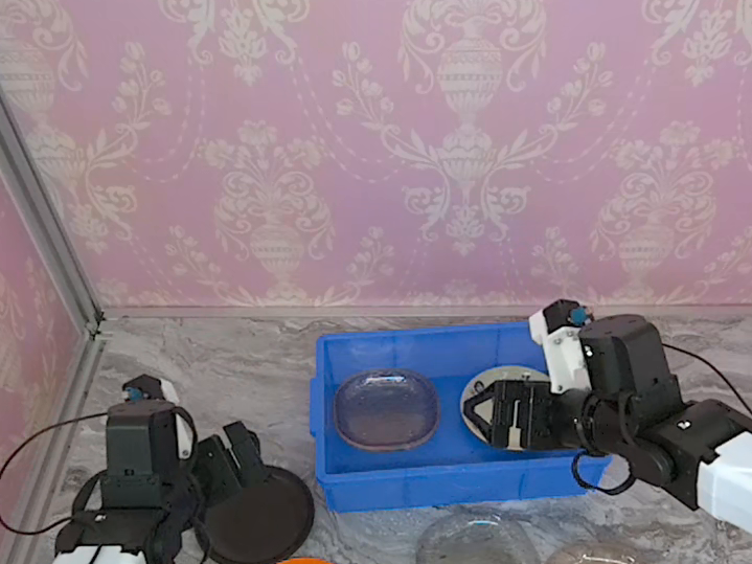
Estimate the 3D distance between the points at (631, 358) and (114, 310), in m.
0.936
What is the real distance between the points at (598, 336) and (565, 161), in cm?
48.0
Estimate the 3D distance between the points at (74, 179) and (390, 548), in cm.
67.6
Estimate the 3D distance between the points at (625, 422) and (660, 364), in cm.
5.8
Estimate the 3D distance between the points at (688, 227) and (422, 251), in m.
0.397
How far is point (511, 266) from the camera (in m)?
1.206
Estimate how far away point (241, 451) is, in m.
0.793
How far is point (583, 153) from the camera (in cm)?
104.9
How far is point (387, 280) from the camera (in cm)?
122.6
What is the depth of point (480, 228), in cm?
115.1
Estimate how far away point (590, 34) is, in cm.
92.4
